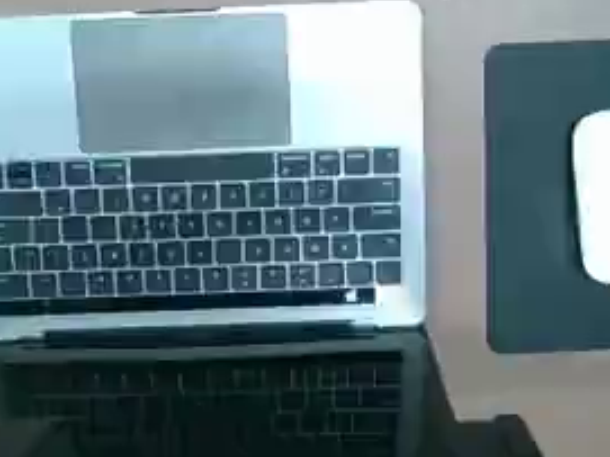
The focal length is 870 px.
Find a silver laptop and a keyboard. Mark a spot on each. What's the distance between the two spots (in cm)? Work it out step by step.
Silver laptop: at (169, 169), depth ≈ 56.2 cm
Keyboard: at (298, 226), depth ≈ 56.9 cm
Gap across the image ≈ 9.0 cm
Depth gap = 56.9 − 56.2 = 0.7 cm
Total distance = √(gap across the image² + depth gap²) = √(9.0² + 0.7²) = 9.0 cm
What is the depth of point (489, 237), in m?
0.575
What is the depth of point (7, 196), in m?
0.566
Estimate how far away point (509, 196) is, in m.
0.570
